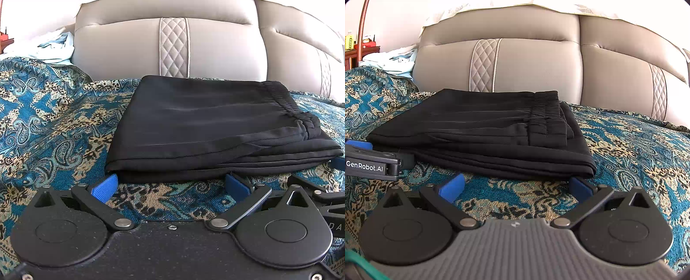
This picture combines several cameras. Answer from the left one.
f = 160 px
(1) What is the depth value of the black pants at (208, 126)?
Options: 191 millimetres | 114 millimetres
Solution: 191 millimetres
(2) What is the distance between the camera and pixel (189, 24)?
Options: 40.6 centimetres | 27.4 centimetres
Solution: 40.6 centimetres
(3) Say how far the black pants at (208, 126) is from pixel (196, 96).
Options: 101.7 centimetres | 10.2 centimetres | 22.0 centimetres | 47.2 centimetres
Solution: 10.2 centimetres
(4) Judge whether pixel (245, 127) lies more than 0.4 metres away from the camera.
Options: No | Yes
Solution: No
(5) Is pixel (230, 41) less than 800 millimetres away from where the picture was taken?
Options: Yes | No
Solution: Yes
